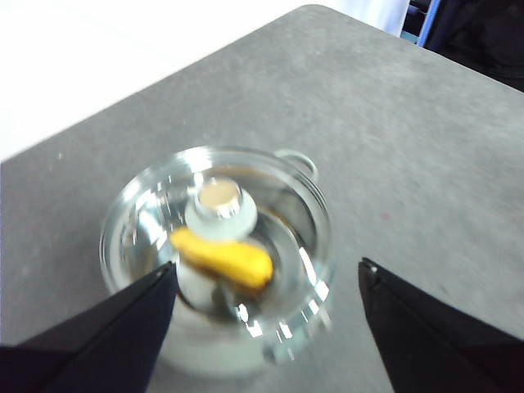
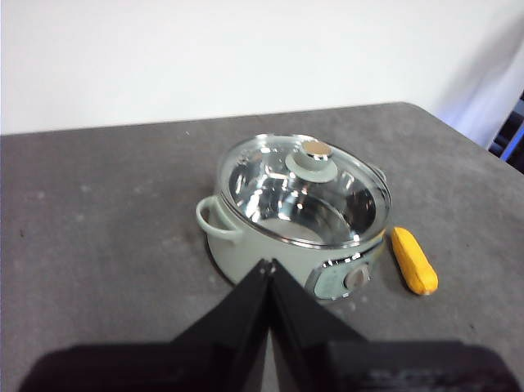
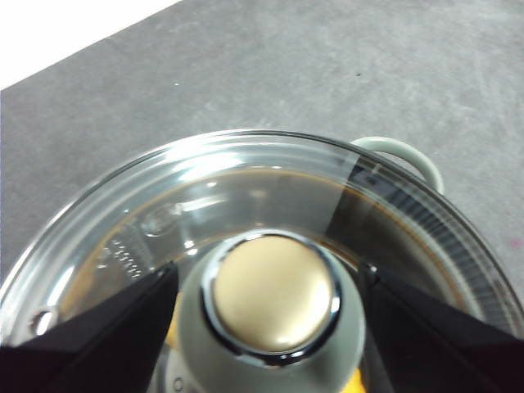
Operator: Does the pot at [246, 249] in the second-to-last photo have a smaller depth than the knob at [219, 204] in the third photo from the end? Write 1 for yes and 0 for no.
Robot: 0
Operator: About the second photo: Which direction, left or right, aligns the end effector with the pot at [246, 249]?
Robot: left
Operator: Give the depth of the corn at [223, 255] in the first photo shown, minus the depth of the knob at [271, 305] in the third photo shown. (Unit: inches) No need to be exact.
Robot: 12
